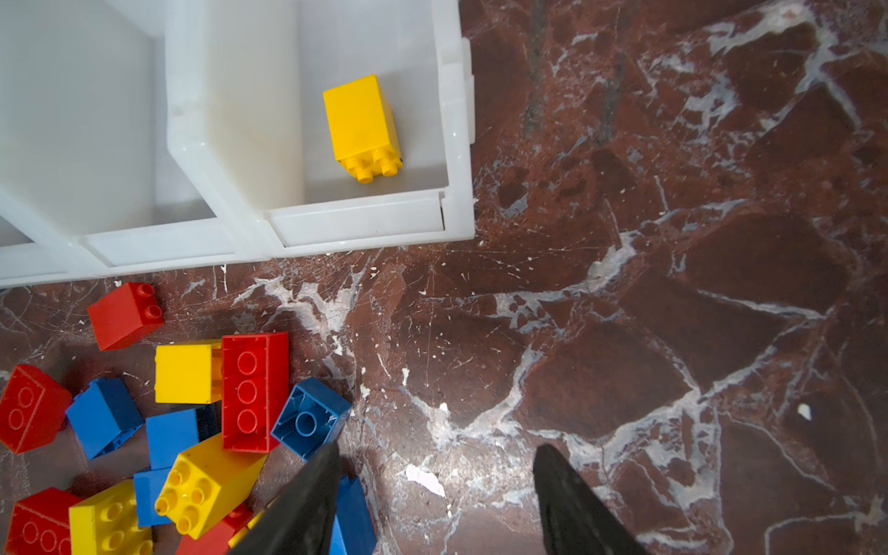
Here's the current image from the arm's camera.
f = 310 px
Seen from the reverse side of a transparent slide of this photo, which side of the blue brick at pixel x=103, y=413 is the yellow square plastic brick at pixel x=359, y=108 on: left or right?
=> left
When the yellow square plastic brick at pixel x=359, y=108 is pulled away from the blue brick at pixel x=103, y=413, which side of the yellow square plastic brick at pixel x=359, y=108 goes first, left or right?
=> right
